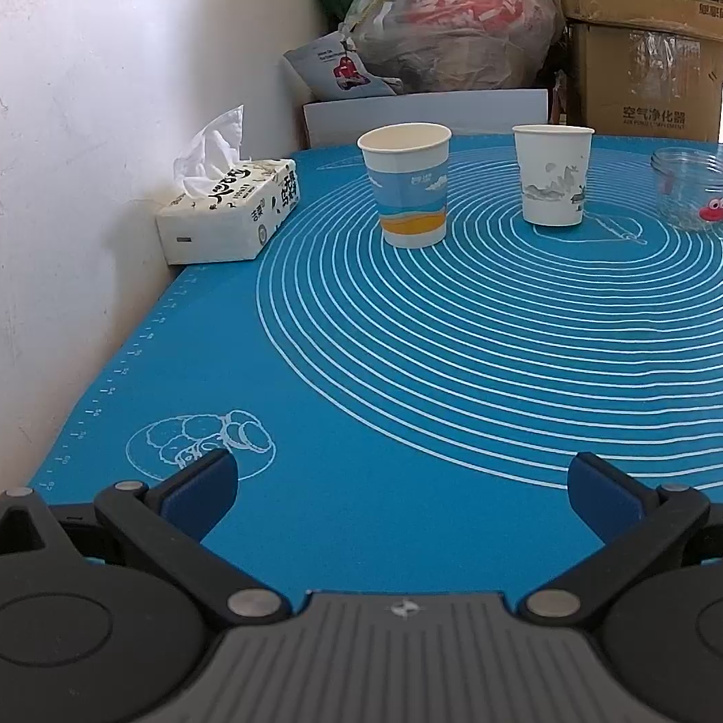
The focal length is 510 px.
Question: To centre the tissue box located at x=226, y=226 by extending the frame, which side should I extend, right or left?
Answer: left

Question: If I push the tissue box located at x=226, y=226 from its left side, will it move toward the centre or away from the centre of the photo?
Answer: toward the centre

